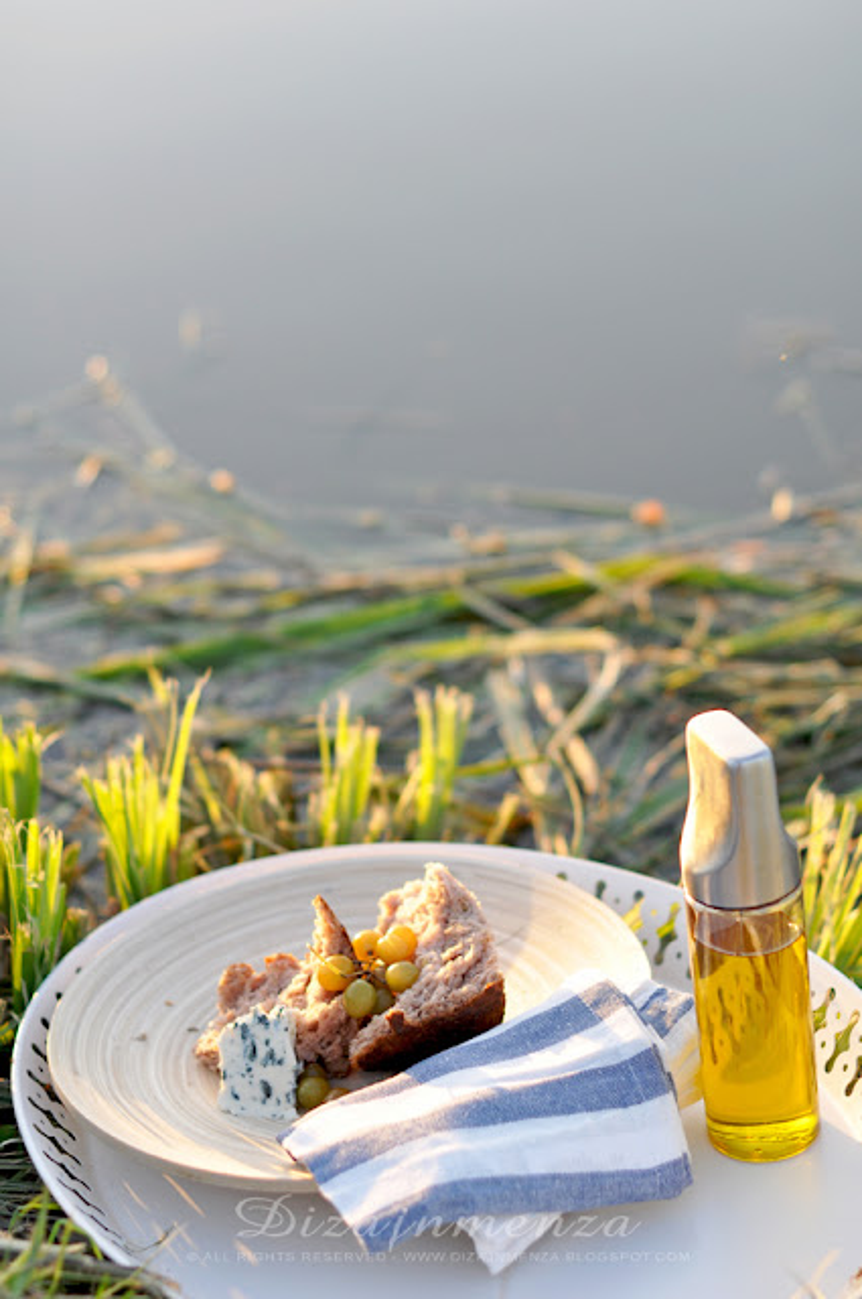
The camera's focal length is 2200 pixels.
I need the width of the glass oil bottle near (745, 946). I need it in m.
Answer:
Roughly 0.045 metres.
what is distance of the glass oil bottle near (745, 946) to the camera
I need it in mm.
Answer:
Roughly 893 millimetres.
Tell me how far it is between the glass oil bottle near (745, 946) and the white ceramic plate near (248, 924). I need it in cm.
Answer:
Roughly 28.9 centimetres.
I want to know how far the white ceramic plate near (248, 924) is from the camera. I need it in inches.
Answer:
Roughly 42.6 inches.
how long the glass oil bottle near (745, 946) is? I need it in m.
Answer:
Roughly 0.183 metres.
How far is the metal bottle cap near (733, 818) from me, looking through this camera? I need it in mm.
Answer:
Roughly 867 millimetres.
